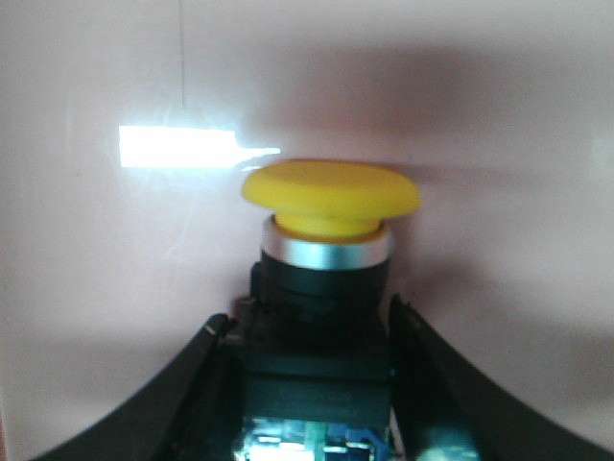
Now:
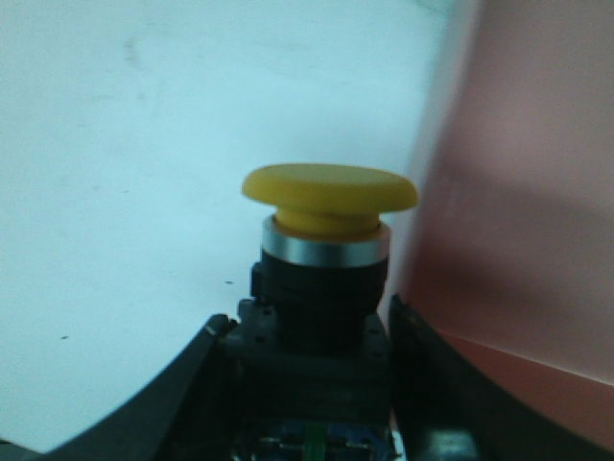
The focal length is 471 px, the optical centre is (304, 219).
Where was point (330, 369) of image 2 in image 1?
moved
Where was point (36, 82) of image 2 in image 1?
out of view
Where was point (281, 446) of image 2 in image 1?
moved
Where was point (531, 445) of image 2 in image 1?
on the gripper
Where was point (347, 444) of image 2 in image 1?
moved
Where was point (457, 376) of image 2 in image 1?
on the gripper
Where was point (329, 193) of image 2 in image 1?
moved
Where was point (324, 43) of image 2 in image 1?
out of view
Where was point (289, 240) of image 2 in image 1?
moved
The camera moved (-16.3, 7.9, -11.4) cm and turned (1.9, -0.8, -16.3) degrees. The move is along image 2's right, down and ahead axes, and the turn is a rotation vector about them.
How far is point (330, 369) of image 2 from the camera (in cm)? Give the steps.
Same point in image 1: it moved, so can't triangulate
Estimated depth ≈ 9.8 cm
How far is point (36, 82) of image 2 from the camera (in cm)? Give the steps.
Same point in image 1: out of view, so can't triangulate
Estimated depth ≈ 26.4 cm
